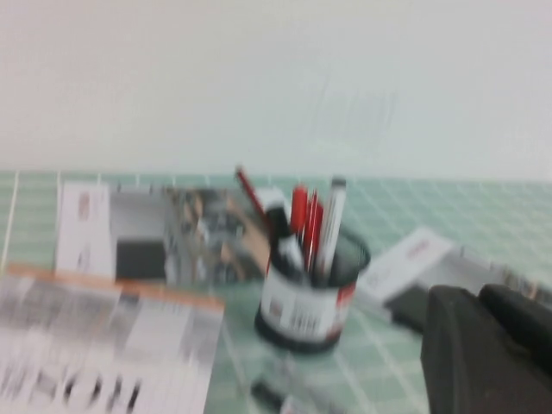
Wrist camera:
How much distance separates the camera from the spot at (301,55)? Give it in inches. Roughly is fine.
About 28 in

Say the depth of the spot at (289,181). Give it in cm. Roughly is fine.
About 81 cm

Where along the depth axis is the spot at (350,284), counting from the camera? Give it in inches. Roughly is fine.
About 18 in

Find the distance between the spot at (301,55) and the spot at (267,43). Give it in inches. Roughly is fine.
About 2 in

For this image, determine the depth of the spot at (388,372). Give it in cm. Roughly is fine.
About 48 cm

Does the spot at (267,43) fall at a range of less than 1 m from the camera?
Yes

